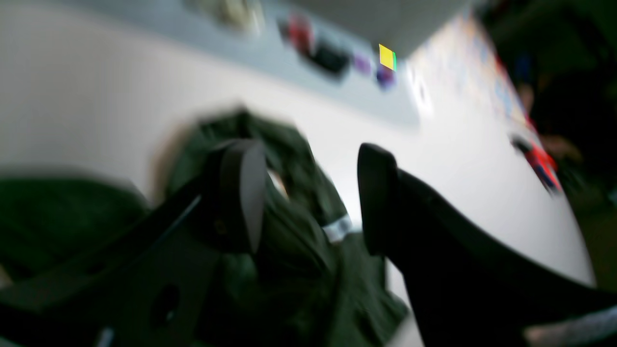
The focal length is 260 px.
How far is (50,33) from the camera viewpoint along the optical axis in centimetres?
26.1

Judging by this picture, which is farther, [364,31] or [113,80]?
[364,31]

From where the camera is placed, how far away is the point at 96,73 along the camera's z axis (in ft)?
0.877

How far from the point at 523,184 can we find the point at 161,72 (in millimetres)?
853

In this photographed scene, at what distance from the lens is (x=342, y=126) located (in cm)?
42.6

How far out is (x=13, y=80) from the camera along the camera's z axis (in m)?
0.226

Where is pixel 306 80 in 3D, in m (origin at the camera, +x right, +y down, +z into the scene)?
(-0.004, -0.152, 0.430)

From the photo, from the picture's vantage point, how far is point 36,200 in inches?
7.58

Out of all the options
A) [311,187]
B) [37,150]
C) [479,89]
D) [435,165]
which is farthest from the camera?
[479,89]

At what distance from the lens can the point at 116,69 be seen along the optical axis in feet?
0.921

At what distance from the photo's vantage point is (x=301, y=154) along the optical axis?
1.084ft

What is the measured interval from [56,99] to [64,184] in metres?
0.092

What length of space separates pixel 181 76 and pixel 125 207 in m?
0.177

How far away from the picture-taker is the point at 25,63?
23.7cm

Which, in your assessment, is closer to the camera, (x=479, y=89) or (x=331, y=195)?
(x=331, y=195)

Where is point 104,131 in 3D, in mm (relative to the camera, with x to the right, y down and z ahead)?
(-192, -40, 247)

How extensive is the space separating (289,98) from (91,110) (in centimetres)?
23.7

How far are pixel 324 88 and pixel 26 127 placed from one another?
361 mm

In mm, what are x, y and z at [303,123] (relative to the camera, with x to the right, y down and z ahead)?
(-8, -75, 390)

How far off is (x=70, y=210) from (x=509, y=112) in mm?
1147

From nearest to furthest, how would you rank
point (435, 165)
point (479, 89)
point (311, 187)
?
point (311, 187), point (435, 165), point (479, 89)

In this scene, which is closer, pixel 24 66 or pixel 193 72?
pixel 24 66

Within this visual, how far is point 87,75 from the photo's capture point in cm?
26.2
